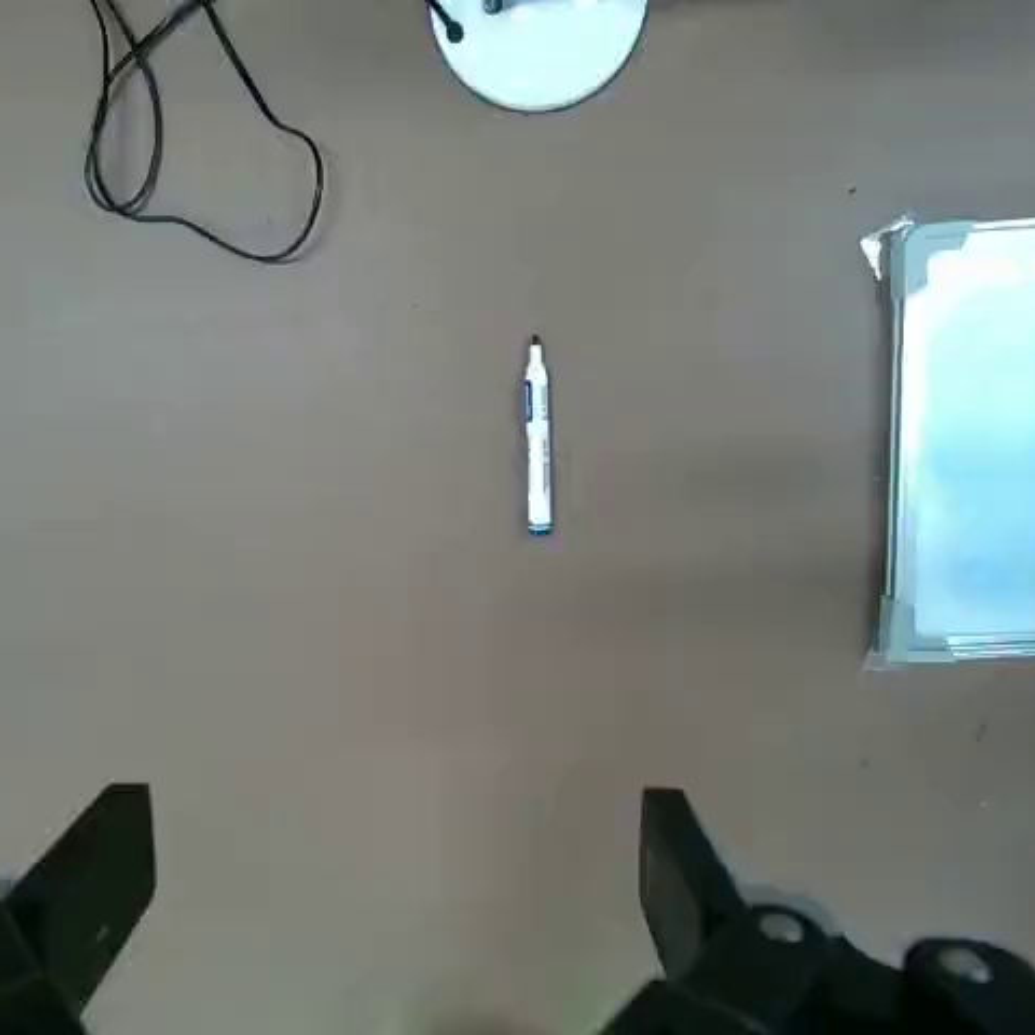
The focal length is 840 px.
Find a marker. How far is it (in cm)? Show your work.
Location: (535, 371)
Edges: (535, 335), (540, 533)
Apparent span = √((540 - 535)² + (533 - 335)²) = 198 px
Physical span ≈ 13.6 cm
Distance = focal length · physical span / apparent span = 840 · 13.6 / 198 = 57.7 cm
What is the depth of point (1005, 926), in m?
0.620
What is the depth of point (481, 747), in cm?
61.9
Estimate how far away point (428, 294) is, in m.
0.572
